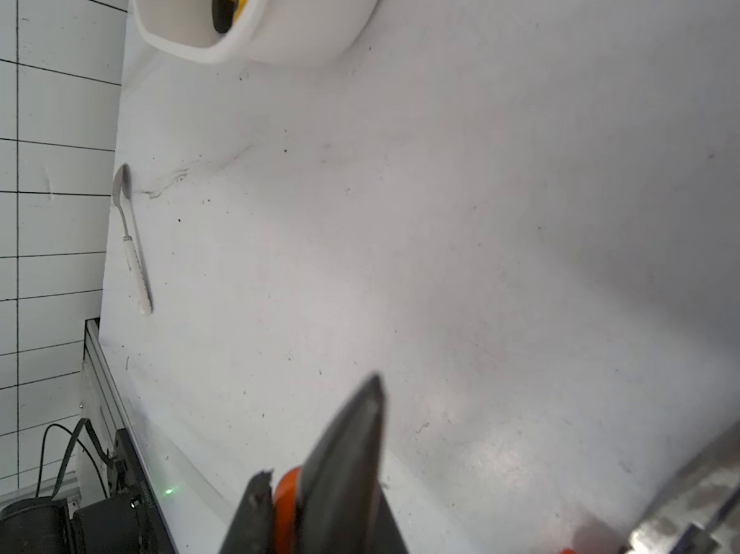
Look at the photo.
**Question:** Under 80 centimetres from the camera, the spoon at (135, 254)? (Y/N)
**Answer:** Y.

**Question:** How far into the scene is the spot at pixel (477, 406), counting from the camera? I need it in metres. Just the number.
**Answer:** 0.166

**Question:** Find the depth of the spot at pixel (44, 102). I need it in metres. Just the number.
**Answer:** 0.445

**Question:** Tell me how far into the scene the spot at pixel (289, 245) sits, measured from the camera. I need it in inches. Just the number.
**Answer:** 9.4

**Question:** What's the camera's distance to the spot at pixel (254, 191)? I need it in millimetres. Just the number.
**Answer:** 263

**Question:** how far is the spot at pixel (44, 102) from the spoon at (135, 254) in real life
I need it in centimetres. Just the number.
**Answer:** 22.7

